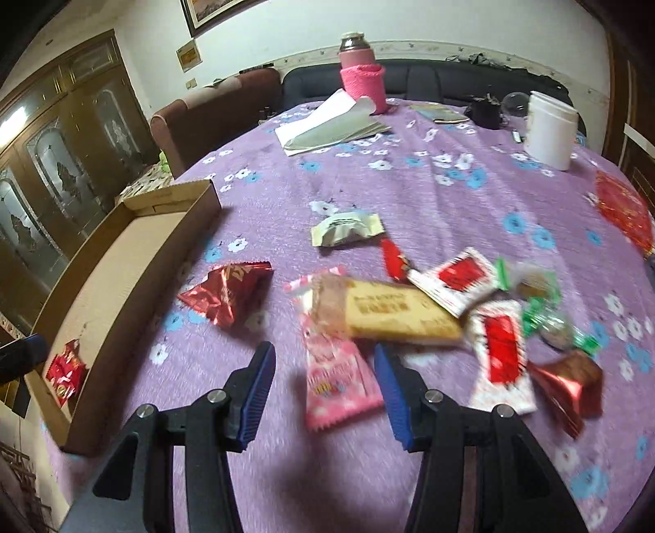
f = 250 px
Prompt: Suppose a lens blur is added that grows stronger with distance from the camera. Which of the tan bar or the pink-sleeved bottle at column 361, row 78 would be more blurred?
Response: the pink-sleeved bottle

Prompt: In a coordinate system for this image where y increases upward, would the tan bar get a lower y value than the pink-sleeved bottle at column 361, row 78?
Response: yes

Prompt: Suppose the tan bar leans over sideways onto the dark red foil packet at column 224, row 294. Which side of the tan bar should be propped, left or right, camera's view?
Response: left

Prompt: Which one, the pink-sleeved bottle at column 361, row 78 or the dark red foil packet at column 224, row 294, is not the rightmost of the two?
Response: the dark red foil packet

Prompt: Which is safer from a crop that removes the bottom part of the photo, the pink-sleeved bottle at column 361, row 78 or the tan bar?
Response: the pink-sleeved bottle

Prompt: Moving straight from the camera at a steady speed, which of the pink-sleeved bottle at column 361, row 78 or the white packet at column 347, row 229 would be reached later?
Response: the pink-sleeved bottle

